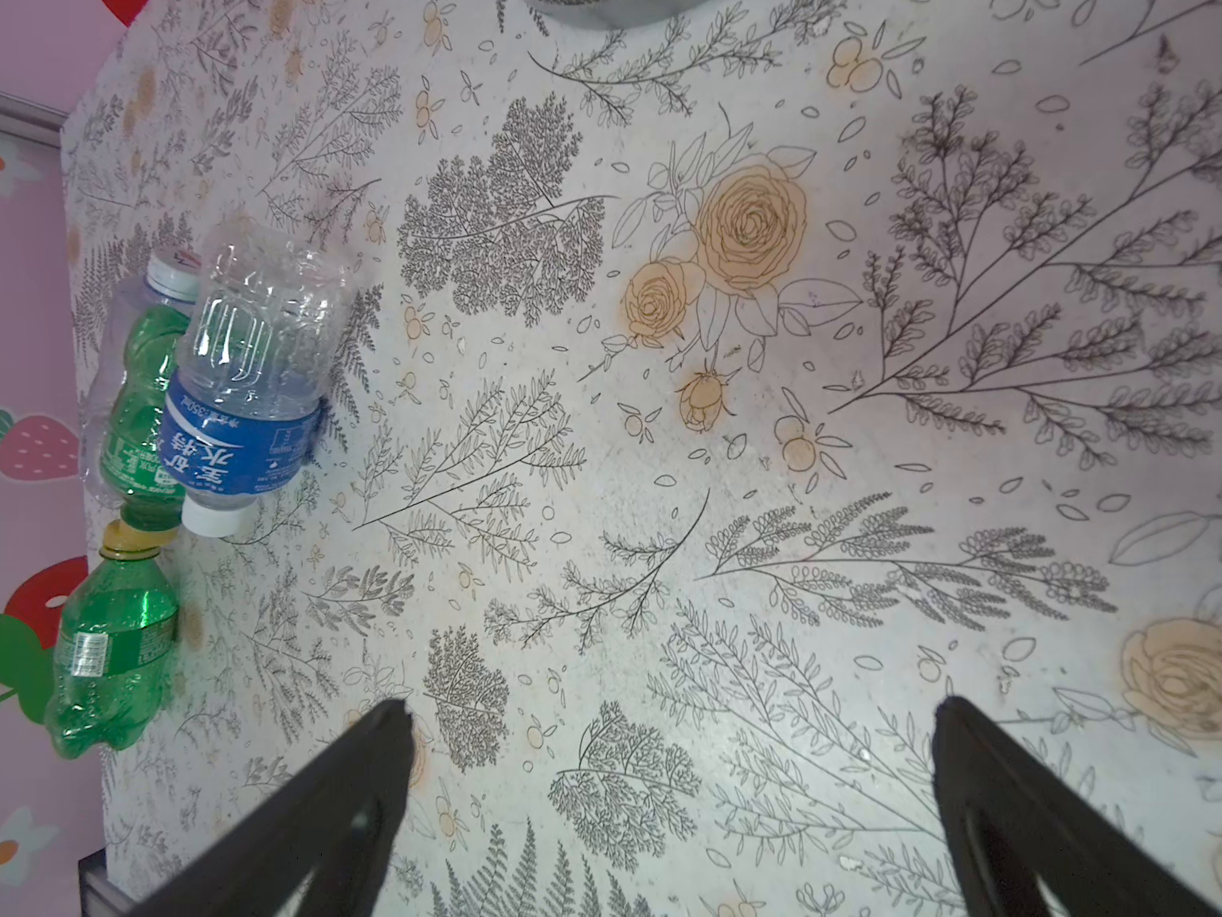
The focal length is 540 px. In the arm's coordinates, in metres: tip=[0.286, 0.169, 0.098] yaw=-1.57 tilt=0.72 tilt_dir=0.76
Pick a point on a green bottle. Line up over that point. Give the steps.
Green bottle: pixel (137, 424)
Spot straight below the gripper: (811, 606)
Gap right in the picture: about -0.368 m
Gap up in the picture: about 0.061 m
Picture right, in the arm's axes = (cos(yaw), sin(yaw)) = (cos(-1.57), sin(-1.57)) = (0.001, -1.000)
Picture up, in the arm's axes = (-sin(yaw), cos(yaw)) = (1.000, 0.001)
Move = gap right * picture right + gap up * picture up = -0.368 * (0.001, -1.000) + 0.061 * (1.000, 0.001) = (0.061, 0.368) m
Goal = tip + move = (0.286, 0.169) + (0.061, 0.368) = (0.347, 0.537) m
Length of the move = sqrt(0.061^2 + 0.368^2) = 0.373 m
Already lined up (within 0.02 m)? 0.373 >= 0.02, so no
